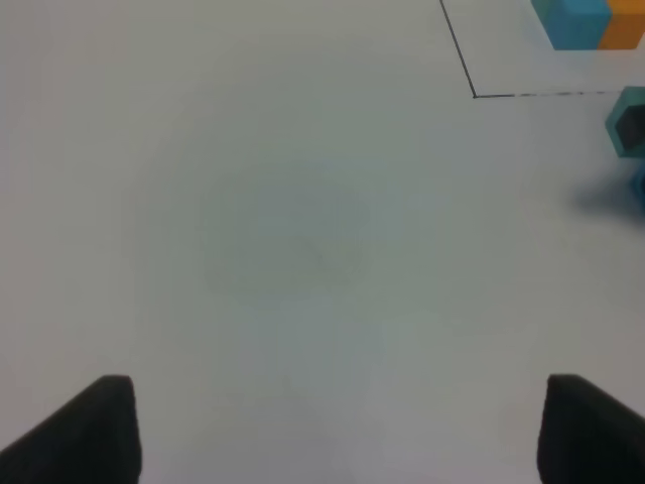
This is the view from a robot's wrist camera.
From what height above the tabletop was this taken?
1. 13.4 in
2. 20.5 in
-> 1. 13.4 in
